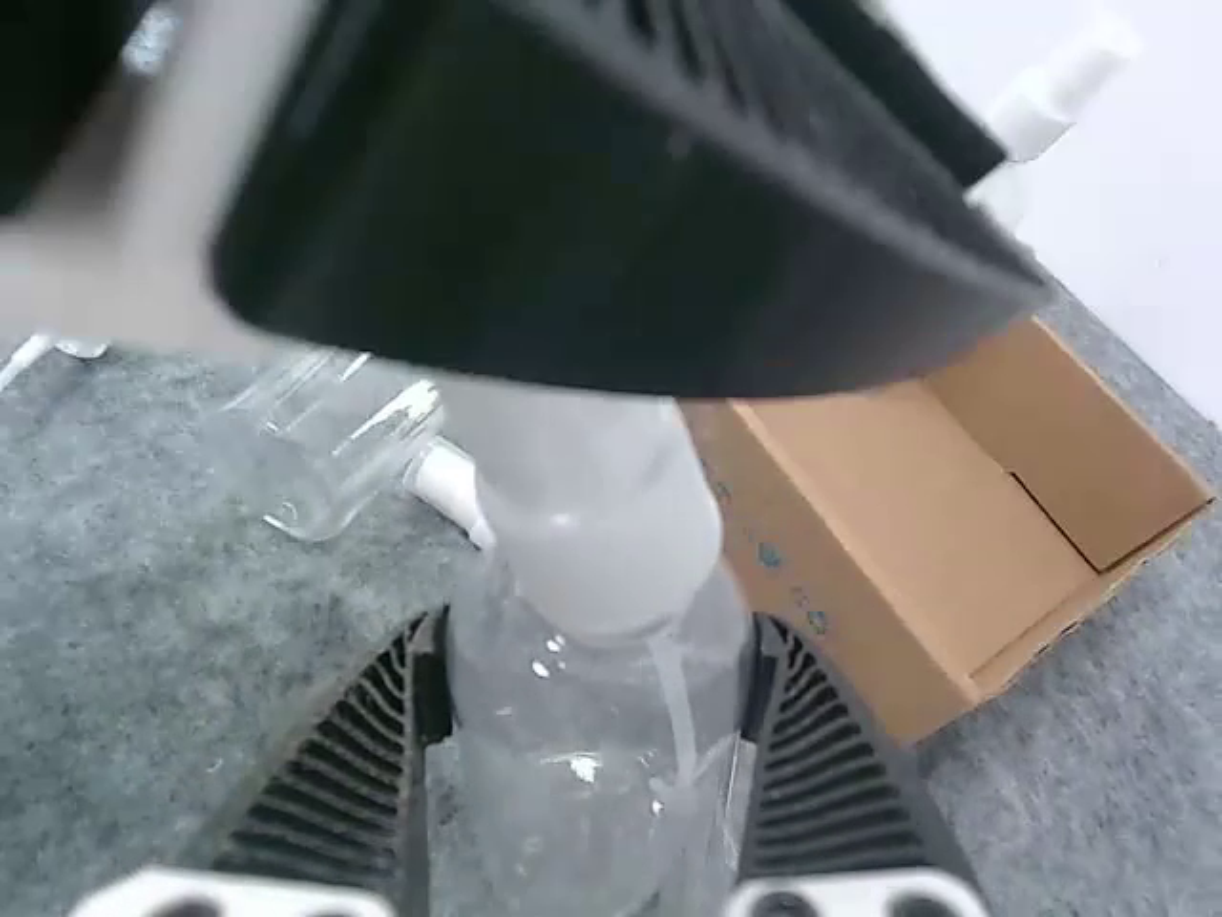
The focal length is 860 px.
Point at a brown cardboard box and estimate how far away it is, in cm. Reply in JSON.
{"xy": [936, 524], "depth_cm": 32.0}
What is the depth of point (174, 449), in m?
0.237
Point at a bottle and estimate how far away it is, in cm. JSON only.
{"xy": [596, 650], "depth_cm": 10.4}
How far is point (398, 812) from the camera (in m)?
0.088
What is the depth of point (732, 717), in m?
0.121
